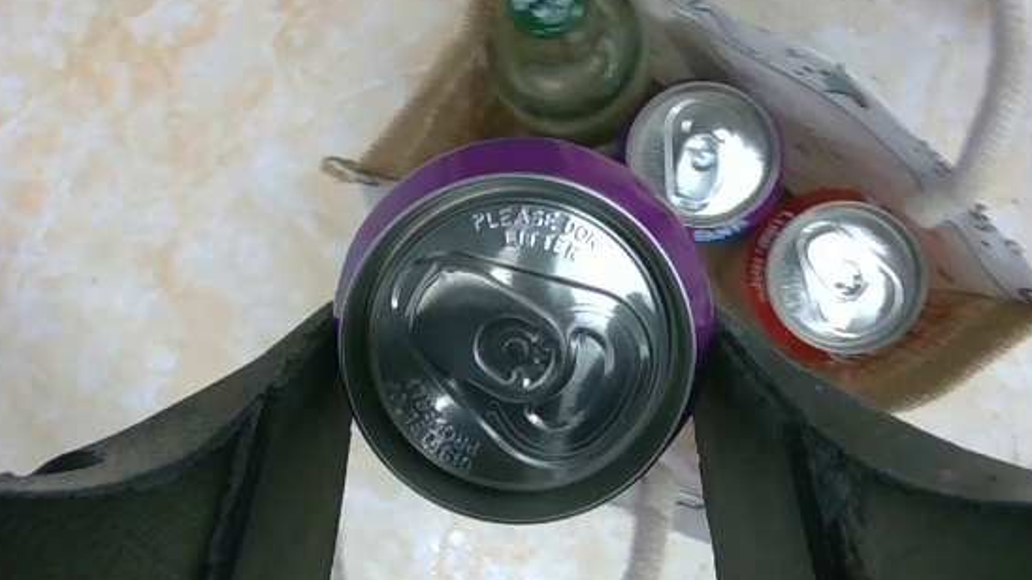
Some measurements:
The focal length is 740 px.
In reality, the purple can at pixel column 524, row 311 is 6.2 cm wide.
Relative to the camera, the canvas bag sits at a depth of 24.9 cm.
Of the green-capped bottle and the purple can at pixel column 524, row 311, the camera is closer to the purple can.
